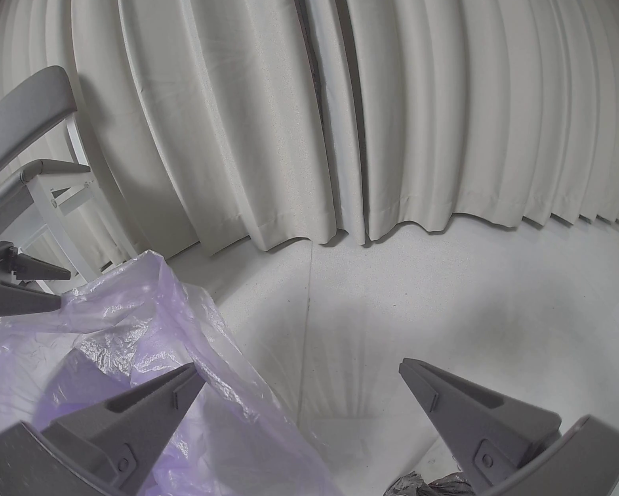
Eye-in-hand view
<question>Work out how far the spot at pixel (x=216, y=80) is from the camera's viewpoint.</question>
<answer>About 0.343 m.</answer>
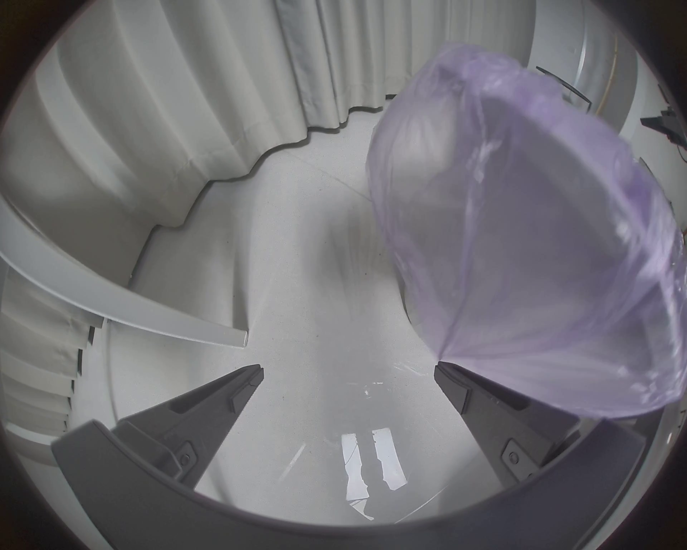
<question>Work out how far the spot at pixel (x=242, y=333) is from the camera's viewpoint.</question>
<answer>About 0.239 m.</answer>
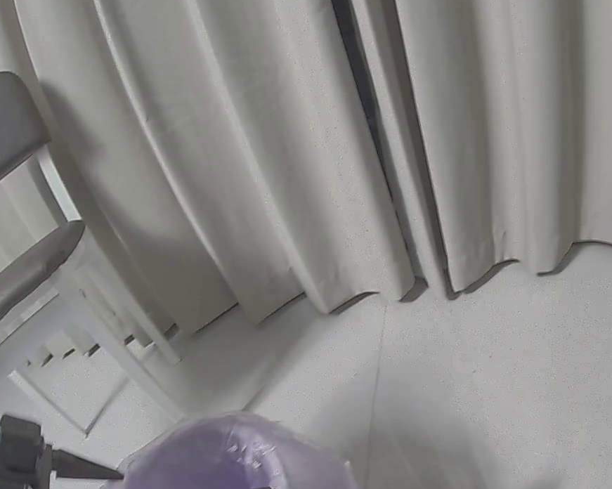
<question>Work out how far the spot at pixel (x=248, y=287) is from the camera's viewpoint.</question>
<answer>About 0.898 m.</answer>
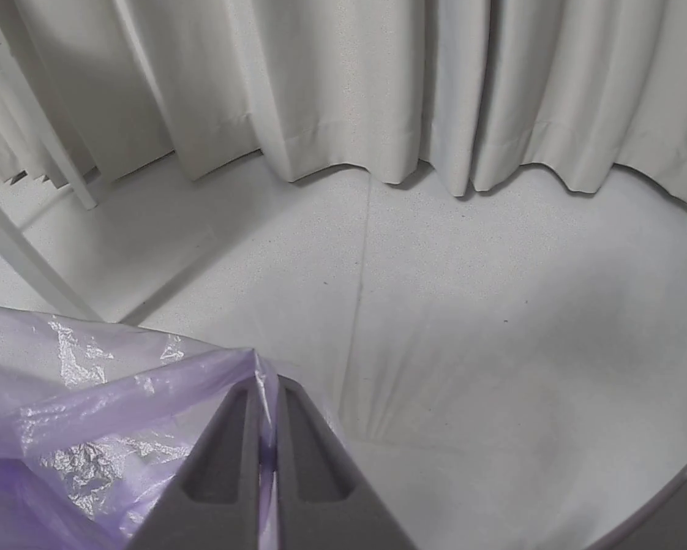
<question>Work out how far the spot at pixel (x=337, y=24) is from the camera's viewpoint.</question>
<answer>About 0.343 m.</answer>
